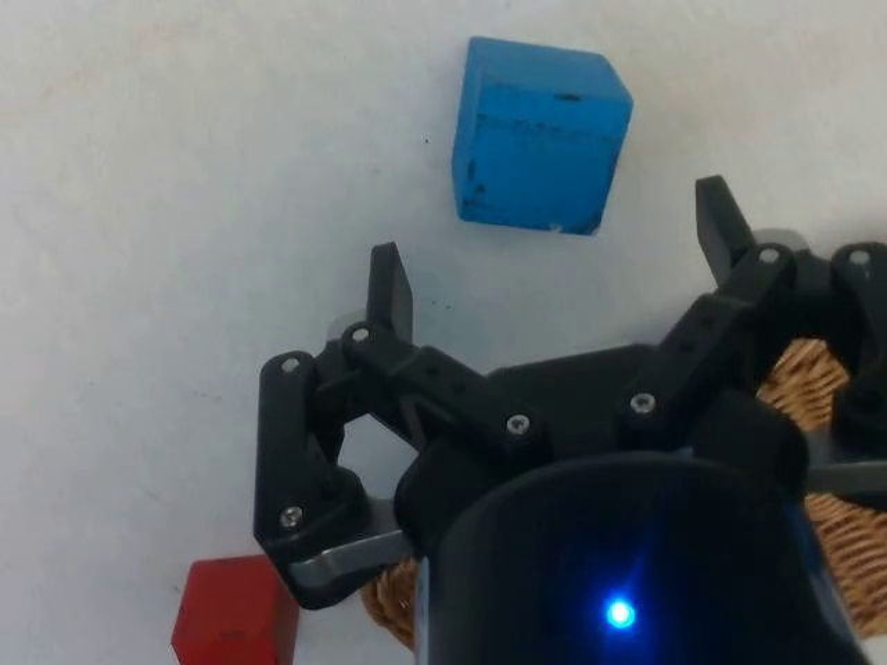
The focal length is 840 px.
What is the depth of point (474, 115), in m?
0.27
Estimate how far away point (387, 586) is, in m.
0.36
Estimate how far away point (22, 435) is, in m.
0.40
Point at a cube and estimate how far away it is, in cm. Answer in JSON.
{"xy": [539, 135], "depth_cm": 27.1}
